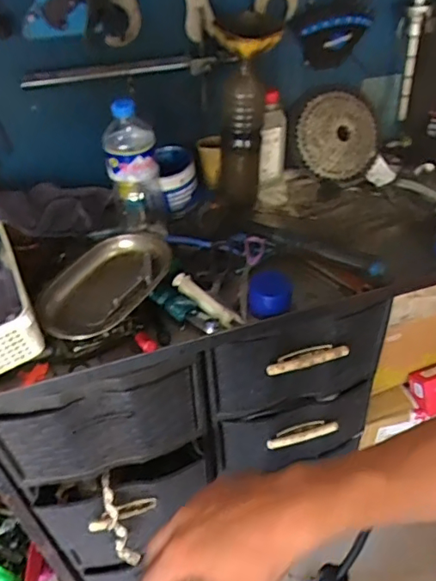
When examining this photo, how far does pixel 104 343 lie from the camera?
0.753 m

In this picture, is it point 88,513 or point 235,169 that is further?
point 235,169

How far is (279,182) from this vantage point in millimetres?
1067

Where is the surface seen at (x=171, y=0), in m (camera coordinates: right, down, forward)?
(-0.074, -0.465, 0.852)

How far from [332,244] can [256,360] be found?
0.761 feet

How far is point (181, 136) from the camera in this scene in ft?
3.338

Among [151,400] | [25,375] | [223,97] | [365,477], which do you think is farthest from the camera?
[223,97]

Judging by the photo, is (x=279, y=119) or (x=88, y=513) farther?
(x=279, y=119)

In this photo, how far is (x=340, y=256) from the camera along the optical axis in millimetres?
849

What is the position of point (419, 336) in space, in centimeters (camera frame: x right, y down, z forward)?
(40.3, 9.3, 104.5)

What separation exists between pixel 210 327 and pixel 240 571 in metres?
0.417

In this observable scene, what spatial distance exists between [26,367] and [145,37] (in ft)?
1.894

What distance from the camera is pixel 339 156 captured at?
3.409ft

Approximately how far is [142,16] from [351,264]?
1.734 ft

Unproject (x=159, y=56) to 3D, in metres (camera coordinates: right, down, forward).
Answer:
(-0.101, -0.405, 0.916)

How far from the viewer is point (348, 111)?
1025 millimetres

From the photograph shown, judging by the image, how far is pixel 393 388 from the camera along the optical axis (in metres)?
1.159

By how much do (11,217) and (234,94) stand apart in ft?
1.324

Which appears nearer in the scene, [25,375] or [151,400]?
[25,375]

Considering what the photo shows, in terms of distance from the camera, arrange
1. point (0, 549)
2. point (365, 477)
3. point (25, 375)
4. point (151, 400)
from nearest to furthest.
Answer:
point (365, 477) → point (25, 375) → point (151, 400) → point (0, 549)

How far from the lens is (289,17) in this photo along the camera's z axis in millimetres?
962

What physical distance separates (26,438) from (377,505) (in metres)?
0.576

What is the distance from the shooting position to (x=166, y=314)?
782mm
